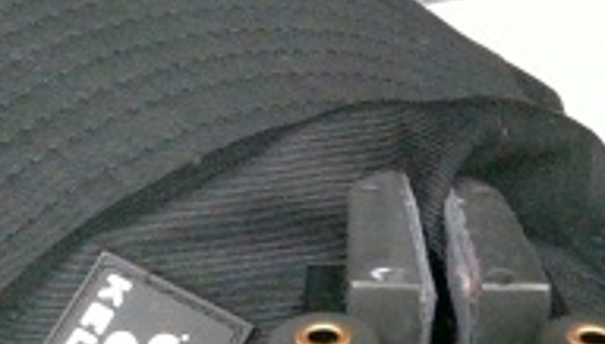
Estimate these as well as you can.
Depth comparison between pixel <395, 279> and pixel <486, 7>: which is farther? pixel <486, 7>
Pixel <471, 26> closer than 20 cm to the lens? no
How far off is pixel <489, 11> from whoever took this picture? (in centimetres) 45.8
